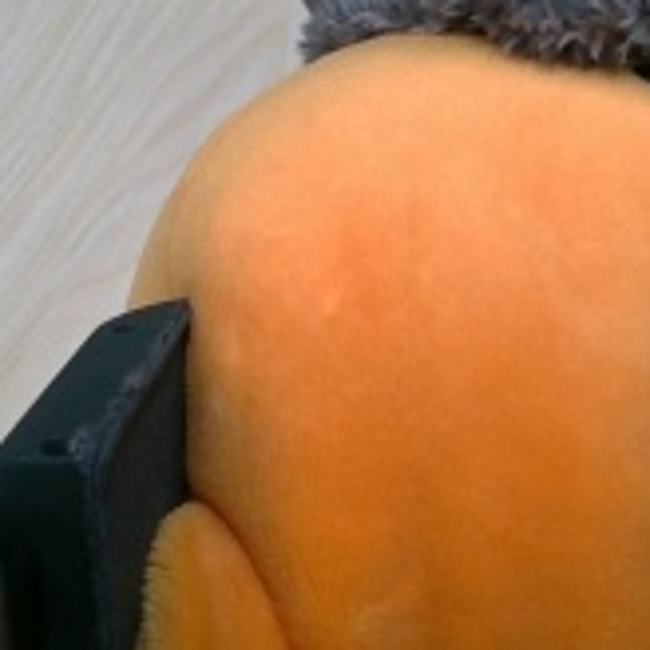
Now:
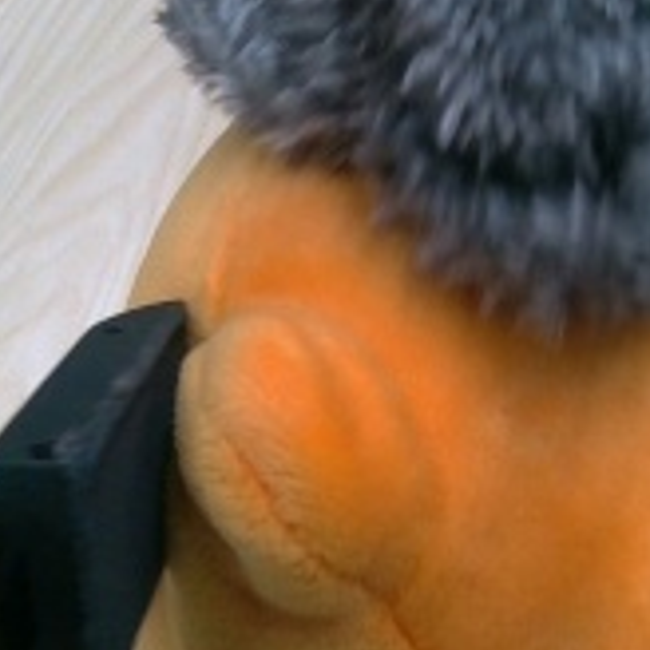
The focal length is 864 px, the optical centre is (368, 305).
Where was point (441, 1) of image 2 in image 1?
moved
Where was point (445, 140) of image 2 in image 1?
moved
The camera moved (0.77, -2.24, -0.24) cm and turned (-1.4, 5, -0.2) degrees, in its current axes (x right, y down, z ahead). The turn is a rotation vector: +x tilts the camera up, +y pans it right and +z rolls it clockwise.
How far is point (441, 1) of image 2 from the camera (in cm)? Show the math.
Same point in image 1: it moved, so can't triangulate
Depth ≈ 9.1 cm
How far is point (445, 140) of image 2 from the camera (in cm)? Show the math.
Same point in image 1: it moved, so can't triangulate
Depth ≈ 8.8 cm
